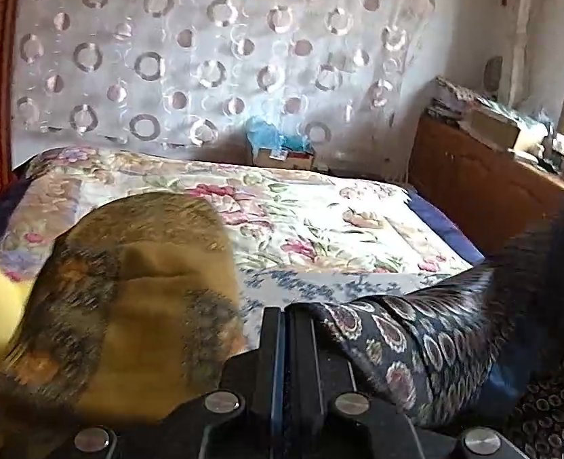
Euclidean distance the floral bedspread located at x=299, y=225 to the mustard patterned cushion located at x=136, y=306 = 0.86 m
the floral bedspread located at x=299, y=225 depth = 1.13 m
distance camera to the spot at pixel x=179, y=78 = 1.82 m
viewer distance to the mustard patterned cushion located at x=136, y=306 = 0.28 m
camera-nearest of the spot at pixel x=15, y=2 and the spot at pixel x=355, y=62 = the spot at pixel x=15, y=2
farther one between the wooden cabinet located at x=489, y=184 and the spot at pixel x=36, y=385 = the wooden cabinet located at x=489, y=184
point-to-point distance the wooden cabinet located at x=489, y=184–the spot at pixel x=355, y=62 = 0.89 m
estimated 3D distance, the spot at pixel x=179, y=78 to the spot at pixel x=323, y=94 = 0.71 m
